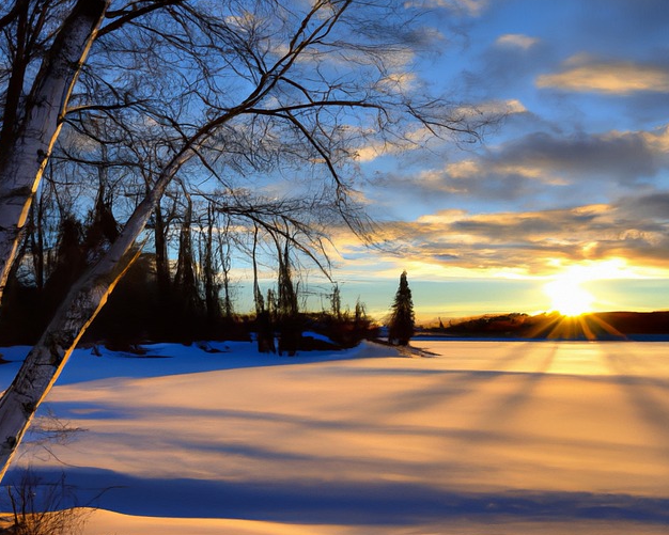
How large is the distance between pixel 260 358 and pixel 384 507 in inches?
698

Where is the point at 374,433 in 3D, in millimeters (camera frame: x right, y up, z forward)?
(629, -2597, 9451)

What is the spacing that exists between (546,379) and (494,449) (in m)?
9.81

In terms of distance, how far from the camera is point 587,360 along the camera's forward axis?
2563 cm

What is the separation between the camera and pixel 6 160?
3820 millimetres

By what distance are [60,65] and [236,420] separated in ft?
25.0

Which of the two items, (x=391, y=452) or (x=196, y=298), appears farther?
(x=196, y=298)

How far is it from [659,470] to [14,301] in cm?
2089

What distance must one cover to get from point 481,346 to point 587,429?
29.4 metres

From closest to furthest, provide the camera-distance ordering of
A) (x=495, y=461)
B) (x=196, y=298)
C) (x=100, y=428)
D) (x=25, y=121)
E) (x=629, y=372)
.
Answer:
(x=25, y=121)
(x=495, y=461)
(x=100, y=428)
(x=629, y=372)
(x=196, y=298)

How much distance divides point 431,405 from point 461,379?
5219mm

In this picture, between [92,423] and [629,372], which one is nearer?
[92,423]

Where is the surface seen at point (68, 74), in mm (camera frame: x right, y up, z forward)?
(-1777, 1294, 4031)

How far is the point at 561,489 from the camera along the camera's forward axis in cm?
643

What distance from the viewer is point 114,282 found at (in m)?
4.23

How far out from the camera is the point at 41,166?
12.8 feet

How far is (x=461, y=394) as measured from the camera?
1402 cm

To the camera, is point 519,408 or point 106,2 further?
point 519,408

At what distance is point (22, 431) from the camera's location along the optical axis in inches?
158

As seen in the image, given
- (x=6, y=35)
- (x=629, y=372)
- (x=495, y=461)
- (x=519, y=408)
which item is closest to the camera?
(x=6, y=35)

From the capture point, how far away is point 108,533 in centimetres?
474

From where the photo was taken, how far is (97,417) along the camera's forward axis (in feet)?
35.4

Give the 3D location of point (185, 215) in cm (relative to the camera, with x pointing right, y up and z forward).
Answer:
(-145, 51, 586)
